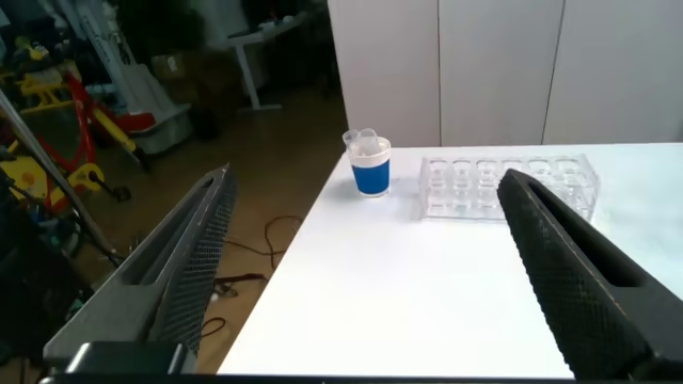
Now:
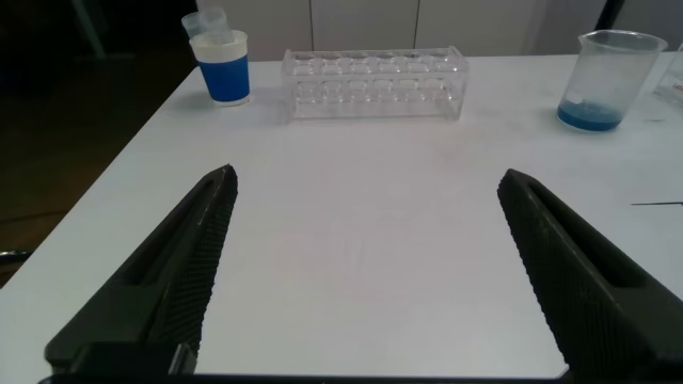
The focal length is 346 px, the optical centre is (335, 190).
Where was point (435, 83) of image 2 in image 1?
[565, 190]
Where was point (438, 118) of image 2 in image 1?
hidden
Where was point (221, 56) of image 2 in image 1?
[370, 162]
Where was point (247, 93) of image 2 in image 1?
[386, 187]
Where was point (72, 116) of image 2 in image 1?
[234, 159]
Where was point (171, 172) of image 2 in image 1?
[330, 259]
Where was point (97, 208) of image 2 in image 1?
[282, 286]
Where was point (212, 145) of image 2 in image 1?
[360, 236]
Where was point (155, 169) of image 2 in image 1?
[319, 255]
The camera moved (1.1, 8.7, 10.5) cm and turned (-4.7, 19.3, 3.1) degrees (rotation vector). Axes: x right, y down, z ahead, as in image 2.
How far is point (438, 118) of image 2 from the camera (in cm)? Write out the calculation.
In image 1: hidden, so can't triangulate
Depth ≈ 46.8 cm
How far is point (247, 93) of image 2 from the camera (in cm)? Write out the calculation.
In image 1: (386, 187)
Lens distortion: small
With the camera's turn undone = (386, 187) rotated by (4.7, -19.3, -3.1) degrees = (267, 159)
Parallax in y = 159 - 93 = 66 px
Pixels from centre = 159 - 190 = -31 px
Depth = (focal length × move down - pixels from centre × move ahead) / parallax = (346 × 8.7 - (-31) × 10.5) / 66 = (3010.2 - (-325.5)) / 66 = 3335.7 / 66 = 50.5 cm
